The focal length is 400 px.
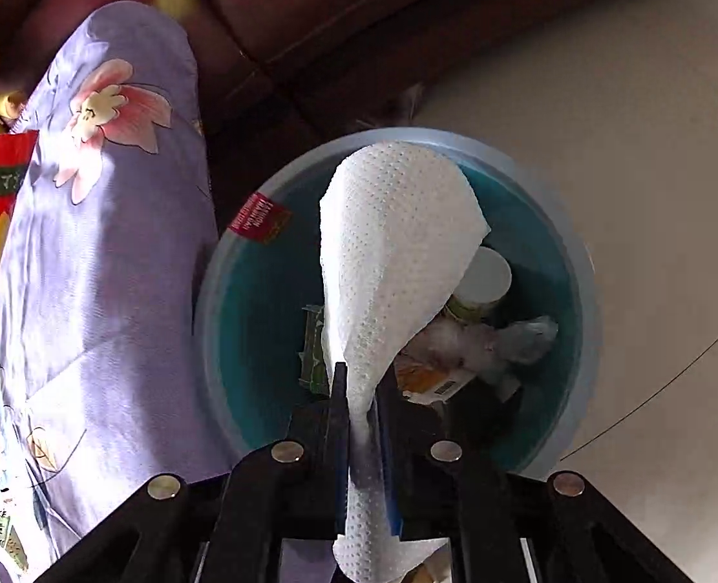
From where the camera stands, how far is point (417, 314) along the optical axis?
0.418 ft

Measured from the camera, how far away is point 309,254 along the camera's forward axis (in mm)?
304

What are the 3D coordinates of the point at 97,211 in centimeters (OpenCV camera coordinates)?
(-16.8, -5.0, 21.1)

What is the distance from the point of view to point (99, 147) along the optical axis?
0.231m

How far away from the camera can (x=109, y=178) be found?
0.216m

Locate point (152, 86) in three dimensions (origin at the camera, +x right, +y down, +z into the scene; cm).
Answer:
(-19.8, -19.4, 30.5)

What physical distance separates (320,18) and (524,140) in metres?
0.426

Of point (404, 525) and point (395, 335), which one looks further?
point (395, 335)

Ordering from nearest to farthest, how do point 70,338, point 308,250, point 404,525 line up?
1. point 404,525
2. point 70,338
3. point 308,250

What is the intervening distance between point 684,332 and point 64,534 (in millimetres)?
770

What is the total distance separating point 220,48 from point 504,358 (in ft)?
1.539

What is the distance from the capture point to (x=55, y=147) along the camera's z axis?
11.39 inches

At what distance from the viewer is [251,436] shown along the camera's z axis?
22.5 cm

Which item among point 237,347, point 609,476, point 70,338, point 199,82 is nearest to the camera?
point 70,338

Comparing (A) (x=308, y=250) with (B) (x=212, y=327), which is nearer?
(B) (x=212, y=327)

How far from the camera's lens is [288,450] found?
0.257ft

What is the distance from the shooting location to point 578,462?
49.0 cm

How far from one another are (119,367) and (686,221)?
767mm

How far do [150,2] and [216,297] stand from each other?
2.273ft

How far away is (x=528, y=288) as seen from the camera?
0.841 ft

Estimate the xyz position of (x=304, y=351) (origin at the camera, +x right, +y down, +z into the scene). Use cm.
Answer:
(-4.6, 5.0, 32.7)

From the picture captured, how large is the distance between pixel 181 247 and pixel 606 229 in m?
0.614

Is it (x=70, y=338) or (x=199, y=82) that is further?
(x=199, y=82)
